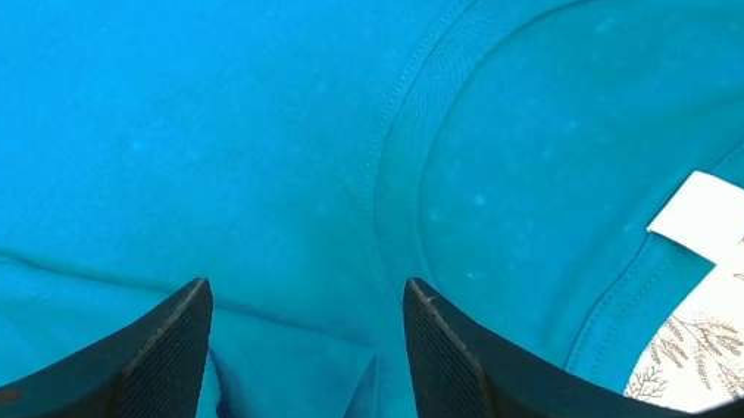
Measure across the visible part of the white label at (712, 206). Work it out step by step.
Physical span ≈ 2.5 cm
Opposite edges: (692, 250), (725, 181)
Span in the image = √((725 - 692)² + (250 - 181)²) = 76 px
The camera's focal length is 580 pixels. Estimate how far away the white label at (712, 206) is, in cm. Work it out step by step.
Distance from the camera = focal length · physical span / span in the image = 580 · 2.5 / 76 = 19.1 cm
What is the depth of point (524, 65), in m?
0.198
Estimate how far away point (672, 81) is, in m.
0.190
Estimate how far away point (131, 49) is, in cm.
22.2
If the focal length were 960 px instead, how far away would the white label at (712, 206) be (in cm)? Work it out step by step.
Distance from the camera = focal length · physical span / span in the image = 960 · 2.5 / 76 = 31.6 cm
